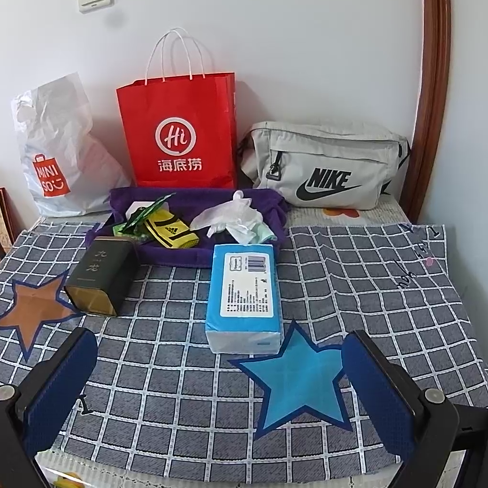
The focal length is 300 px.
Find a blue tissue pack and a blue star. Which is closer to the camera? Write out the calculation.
Blue tissue pack: pixel (244, 300), depth: about 36.4 cm
Blue star: pixel (298, 382), depth: about 32.4 cm
Compare the depths: 32.4 < 36.4
Answer: blue star
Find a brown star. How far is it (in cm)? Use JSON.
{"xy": [36, 306], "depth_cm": 43.2}
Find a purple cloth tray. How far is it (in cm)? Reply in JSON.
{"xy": [185, 203], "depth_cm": 64.0}
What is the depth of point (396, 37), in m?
0.479
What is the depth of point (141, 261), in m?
0.503
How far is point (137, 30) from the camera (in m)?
0.526
